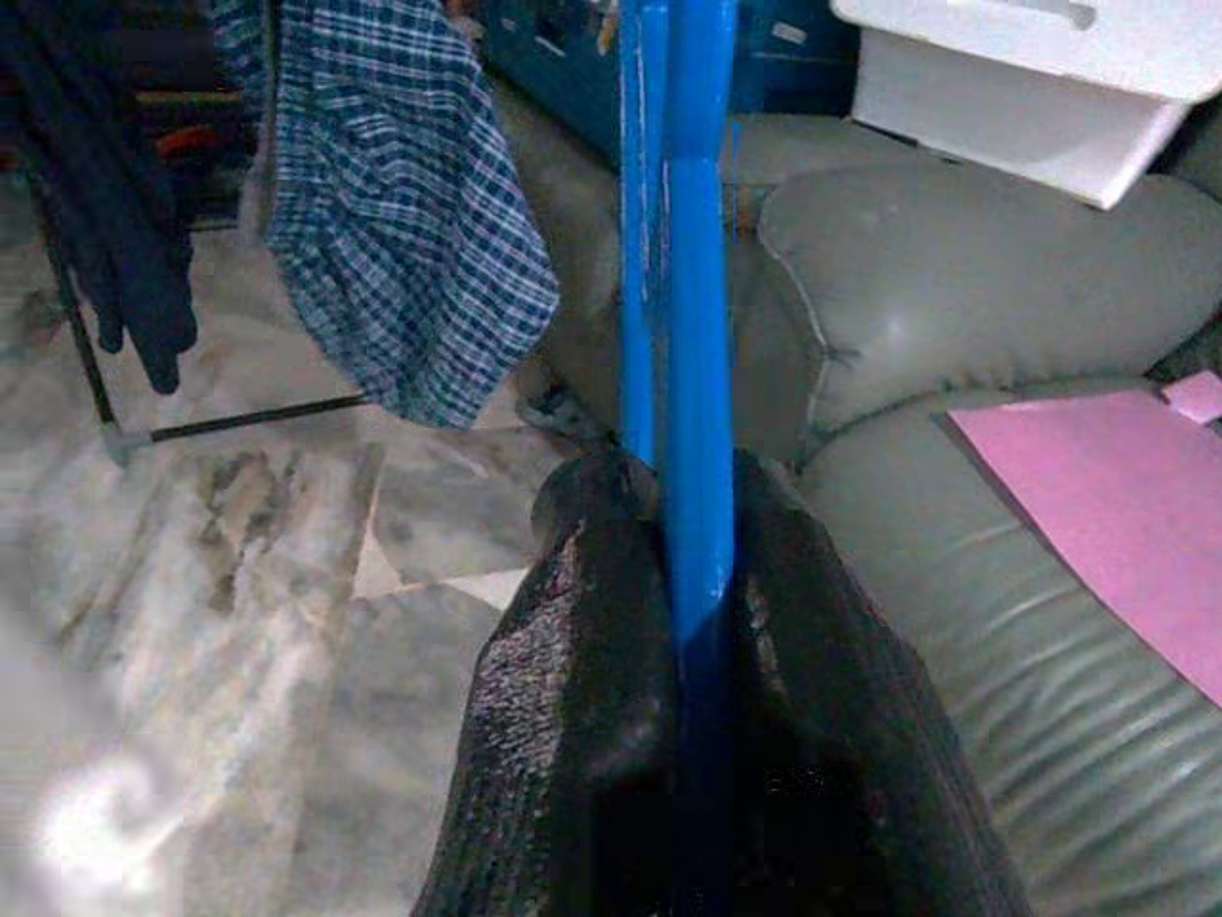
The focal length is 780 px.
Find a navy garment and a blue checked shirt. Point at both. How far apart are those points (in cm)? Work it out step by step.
Navy garment: pixel (125, 239), depth: about 57.5 cm
Blue checked shirt: pixel (405, 239), depth: about 61.6 cm
Difference in the image plane: about 19.9 cm
Depth difference = 61.6 - 57.5 = 4.1 cm
Total distance = sqrt(difference in the image plane^2 + depth difference^2) = sqrt(19.9^2 + 4.1^2) = 20.3 cm
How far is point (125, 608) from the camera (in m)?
0.864
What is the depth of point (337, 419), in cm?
112.1
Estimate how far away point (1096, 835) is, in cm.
48.0
